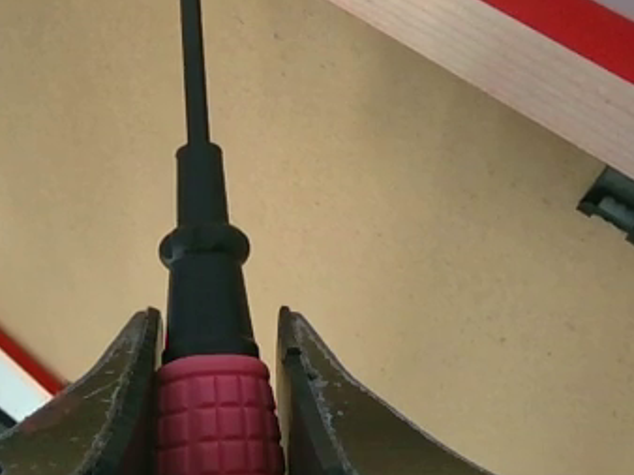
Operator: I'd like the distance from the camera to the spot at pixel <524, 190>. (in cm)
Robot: 16.2
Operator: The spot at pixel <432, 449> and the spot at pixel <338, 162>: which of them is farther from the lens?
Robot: spot at pixel <338, 162>
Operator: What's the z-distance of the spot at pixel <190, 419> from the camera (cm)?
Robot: 10.8
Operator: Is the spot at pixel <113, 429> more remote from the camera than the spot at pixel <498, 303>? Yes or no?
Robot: No.
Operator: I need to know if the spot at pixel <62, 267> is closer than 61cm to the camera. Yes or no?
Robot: Yes.
